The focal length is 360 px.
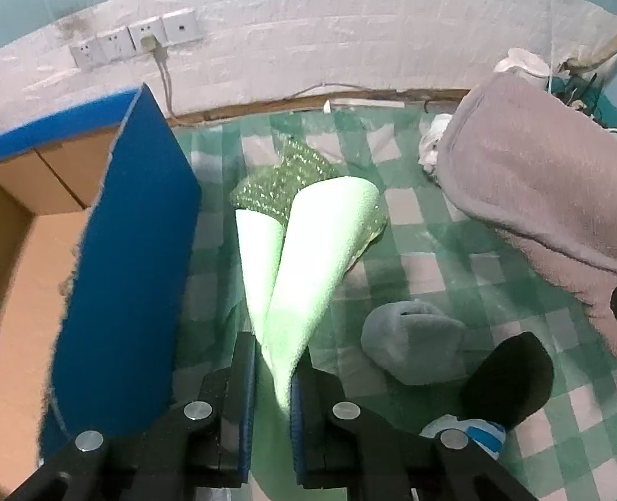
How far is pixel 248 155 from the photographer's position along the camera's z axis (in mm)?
293

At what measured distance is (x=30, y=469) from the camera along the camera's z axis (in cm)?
16.4

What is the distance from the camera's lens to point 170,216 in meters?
0.21

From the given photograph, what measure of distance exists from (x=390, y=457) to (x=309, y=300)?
0.05m

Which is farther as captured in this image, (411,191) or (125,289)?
(411,191)

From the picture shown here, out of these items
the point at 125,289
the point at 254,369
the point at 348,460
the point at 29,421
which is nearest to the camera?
the point at 348,460

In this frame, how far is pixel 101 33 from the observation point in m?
0.61

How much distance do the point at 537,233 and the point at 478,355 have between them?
13.4cm

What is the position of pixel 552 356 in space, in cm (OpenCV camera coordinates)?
(19.5, 8.2, 22.2)

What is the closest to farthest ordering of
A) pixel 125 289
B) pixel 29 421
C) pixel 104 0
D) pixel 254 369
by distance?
pixel 254 369 → pixel 125 289 → pixel 29 421 → pixel 104 0

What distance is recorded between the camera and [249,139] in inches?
11.88

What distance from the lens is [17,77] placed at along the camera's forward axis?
62.6cm

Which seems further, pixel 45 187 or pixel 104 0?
pixel 104 0

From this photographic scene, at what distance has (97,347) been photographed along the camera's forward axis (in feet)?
0.41

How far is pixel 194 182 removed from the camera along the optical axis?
0.851ft

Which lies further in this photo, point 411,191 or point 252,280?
point 411,191

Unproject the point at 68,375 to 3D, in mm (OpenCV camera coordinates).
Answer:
(-89, 48, 105)

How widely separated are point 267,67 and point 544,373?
2.792ft

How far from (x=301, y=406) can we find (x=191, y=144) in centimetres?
28.7

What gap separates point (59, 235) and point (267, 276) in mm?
275

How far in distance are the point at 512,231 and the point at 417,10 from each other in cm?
80.8

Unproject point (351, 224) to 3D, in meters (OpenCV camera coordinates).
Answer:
(0.014, -0.009, 0.117)

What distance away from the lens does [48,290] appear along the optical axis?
247 mm
